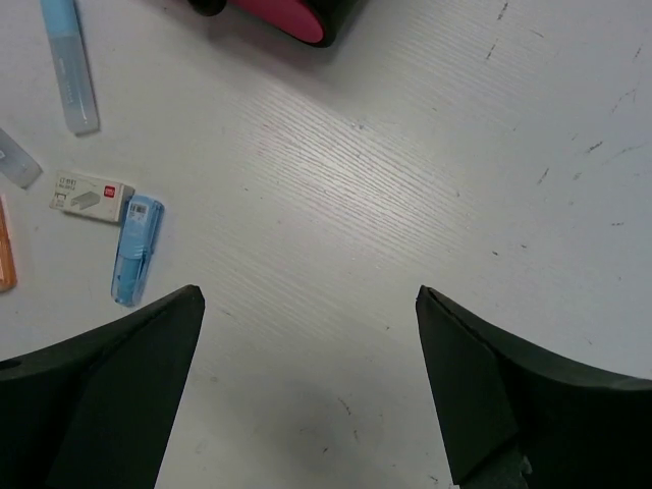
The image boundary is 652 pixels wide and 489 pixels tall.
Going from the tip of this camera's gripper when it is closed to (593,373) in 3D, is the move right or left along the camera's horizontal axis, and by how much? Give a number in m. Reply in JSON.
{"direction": "right", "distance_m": 0.055}

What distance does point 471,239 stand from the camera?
0.985ft

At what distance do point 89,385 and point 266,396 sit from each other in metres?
0.242

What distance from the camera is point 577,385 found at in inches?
2.37

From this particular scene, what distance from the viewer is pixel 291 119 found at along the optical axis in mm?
312

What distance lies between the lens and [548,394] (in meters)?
0.063

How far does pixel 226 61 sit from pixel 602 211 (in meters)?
0.312

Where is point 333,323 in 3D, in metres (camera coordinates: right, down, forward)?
(0.005, 0.055, 0.304)

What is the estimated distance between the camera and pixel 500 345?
9.0cm

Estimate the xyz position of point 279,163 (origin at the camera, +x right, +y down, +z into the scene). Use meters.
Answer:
(-0.036, -0.068, 0.311)

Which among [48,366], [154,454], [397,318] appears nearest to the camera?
[48,366]

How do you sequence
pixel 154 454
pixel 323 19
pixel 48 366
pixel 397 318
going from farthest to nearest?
pixel 397 318, pixel 323 19, pixel 154 454, pixel 48 366

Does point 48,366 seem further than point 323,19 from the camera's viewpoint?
No

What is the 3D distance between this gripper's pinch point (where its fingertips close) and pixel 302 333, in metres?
0.163

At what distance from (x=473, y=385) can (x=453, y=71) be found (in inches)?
10.95

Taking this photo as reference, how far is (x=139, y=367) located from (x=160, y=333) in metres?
0.014

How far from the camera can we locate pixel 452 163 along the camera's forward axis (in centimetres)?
30.3

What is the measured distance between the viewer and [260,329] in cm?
30.7

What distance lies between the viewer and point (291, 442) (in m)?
0.302

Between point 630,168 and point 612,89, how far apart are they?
0.202 ft

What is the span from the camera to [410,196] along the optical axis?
304 millimetres

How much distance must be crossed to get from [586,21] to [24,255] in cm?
47.8

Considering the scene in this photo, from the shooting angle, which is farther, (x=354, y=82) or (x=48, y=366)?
(x=354, y=82)

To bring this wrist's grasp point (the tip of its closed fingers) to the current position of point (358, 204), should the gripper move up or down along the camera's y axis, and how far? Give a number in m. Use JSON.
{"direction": "up", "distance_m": 0.052}

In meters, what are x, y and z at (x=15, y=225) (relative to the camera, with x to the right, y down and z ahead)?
(-0.253, -0.020, 0.322)

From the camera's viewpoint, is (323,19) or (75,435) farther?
(323,19)

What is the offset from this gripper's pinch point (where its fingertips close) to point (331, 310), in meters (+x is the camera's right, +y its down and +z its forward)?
(0.010, 0.029, 0.155)
